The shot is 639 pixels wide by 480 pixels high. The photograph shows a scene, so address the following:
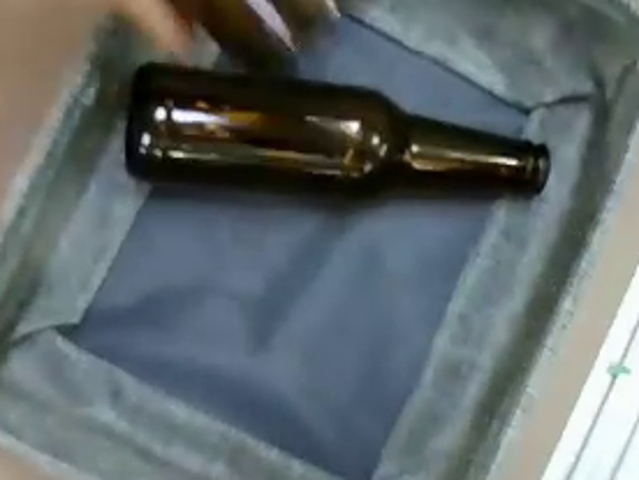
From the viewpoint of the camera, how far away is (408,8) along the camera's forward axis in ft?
1.357

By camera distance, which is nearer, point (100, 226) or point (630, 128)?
point (630, 128)

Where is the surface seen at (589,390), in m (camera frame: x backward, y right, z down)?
(-0.556, 0.187, 0.103)

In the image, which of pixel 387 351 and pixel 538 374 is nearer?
pixel 538 374

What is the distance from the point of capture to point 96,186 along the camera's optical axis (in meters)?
0.392

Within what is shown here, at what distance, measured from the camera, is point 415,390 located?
398 mm

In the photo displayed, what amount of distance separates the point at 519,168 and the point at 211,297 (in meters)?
0.158

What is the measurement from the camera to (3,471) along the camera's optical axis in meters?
0.392

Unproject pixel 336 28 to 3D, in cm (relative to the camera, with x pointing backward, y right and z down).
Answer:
(-41.6, 0.8, -10.7)

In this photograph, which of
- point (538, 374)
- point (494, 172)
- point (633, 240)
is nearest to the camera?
point (538, 374)

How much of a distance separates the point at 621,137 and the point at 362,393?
16.9 centimetres

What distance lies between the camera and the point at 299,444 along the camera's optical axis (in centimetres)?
39.2

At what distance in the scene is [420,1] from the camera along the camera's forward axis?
41.1 cm

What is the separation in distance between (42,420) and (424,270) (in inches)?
7.56

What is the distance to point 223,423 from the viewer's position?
1.280ft

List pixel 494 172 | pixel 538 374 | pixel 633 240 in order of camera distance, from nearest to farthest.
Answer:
1. pixel 538 374
2. pixel 494 172
3. pixel 633 240

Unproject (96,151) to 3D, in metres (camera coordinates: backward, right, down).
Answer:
(-0.379, -0.104, -0.041)

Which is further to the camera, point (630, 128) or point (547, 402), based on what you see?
point (547, 402)

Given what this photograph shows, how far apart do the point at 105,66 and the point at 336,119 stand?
102mm

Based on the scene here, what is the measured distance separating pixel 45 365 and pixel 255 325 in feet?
0.336

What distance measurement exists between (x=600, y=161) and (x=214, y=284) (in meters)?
0.191

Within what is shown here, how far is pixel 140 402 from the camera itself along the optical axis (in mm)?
383

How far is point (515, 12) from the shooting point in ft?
1.304
